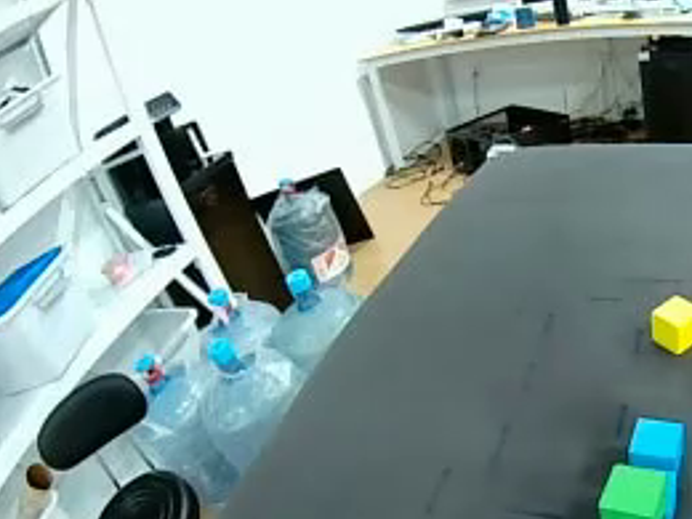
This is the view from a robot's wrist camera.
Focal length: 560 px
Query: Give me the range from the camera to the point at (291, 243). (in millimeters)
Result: That's 2236 mm.
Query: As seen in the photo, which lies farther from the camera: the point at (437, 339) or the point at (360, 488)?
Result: That's the point at (437, 339).
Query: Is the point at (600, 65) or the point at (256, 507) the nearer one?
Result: It's the point at (256, 507).
